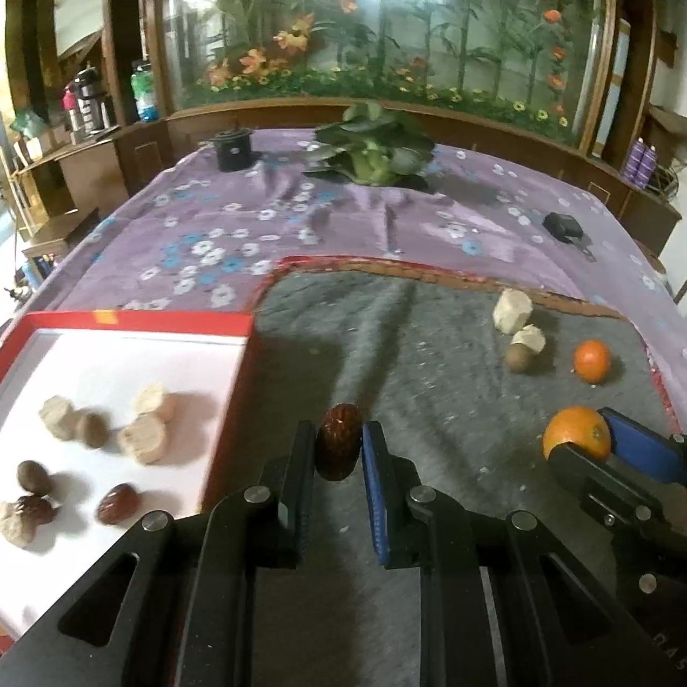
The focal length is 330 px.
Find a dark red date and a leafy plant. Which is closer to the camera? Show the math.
Dark red date: at (338, 448), depth ~ 11.7 cm
Leafy plant: at (373, 146), depth ~ 36.5 cm
Compare the depths: 11.7 < 36.5
Answer: dark red date
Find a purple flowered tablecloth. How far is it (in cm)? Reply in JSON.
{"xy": [286, 217], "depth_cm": 35.6}
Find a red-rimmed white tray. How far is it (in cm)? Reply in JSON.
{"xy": [134, 345], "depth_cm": 22.7}
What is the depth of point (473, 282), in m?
0.28
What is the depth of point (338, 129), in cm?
35.5
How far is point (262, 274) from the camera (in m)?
0.29
